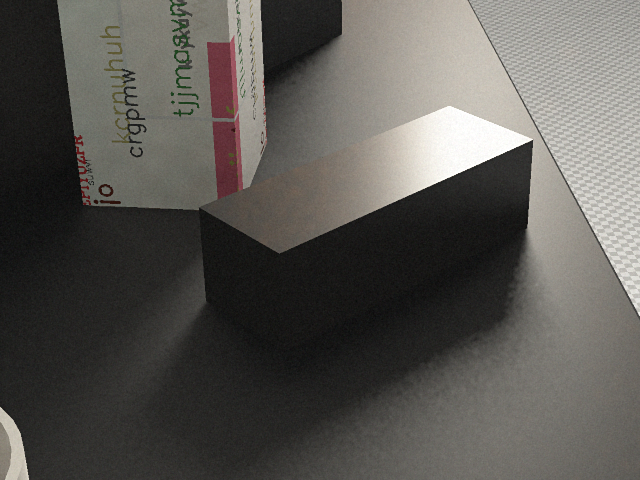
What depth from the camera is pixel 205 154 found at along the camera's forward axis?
1.893ft

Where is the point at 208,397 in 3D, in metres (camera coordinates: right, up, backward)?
(-0.040, -0.057, -0.468)

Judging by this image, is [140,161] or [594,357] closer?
[594,357]

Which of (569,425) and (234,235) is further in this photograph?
(234,235)

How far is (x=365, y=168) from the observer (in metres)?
0.530

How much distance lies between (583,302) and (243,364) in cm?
14.0

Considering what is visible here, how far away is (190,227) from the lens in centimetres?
57.9

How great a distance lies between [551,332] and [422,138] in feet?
0.348

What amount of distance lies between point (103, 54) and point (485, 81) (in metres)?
0.243

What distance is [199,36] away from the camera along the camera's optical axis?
54.9cm

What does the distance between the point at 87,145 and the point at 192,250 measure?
0.235 ft

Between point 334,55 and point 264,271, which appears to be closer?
point 264,271

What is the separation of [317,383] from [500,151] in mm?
135

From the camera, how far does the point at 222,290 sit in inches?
20.16

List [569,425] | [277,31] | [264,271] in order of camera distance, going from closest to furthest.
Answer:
[569,425] → [264,271] → [277,31]

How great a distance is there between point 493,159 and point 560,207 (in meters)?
0.066

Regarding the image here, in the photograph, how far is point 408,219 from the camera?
51.4cm

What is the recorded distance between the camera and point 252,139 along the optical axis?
0.612 m

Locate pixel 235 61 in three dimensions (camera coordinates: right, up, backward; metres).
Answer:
(-0.037, 0.078, -0.563)

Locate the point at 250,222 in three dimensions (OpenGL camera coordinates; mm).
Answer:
(-26, 7, -492)

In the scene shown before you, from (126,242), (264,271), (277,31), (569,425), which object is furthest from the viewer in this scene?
(277,31)

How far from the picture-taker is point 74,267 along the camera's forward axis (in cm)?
55.1

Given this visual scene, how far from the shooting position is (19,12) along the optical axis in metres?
0.585
